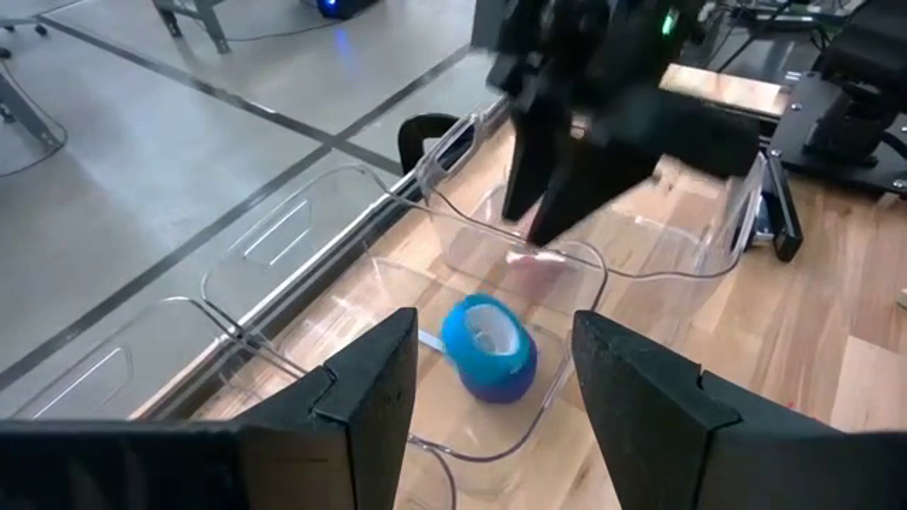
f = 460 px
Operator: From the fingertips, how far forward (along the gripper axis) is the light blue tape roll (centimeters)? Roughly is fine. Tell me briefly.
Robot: Approximately 20 centimetres.
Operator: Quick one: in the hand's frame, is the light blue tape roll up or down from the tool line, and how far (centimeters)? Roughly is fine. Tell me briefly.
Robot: Nudge it 12 centimetres down.
